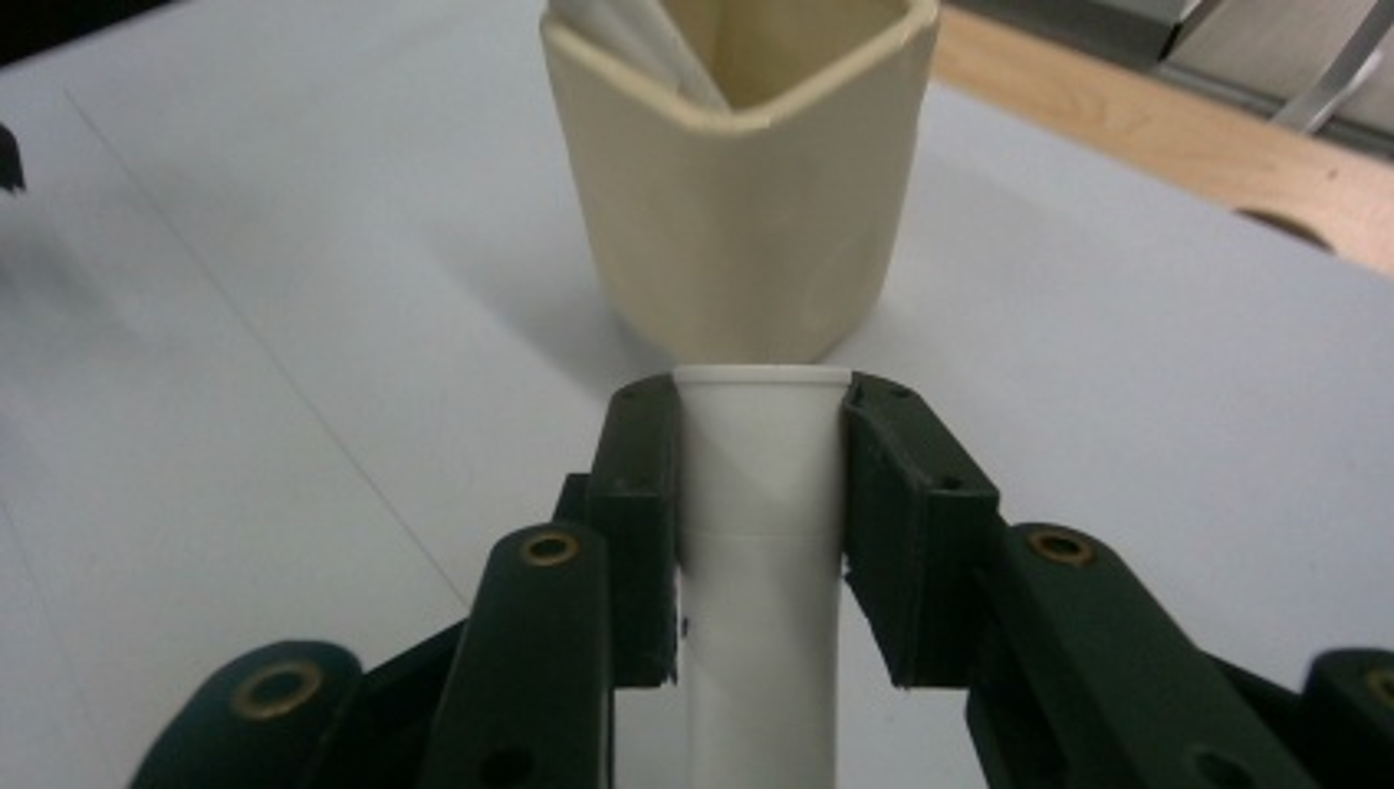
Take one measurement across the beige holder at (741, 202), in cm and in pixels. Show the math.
Actual size ~ 9.2 cm
Edges: (576, 182), (905, 182)
Size in the image = 905 - 576 = 329 px
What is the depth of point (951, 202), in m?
0.285
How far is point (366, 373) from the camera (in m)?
0.254
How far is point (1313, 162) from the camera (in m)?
0.315
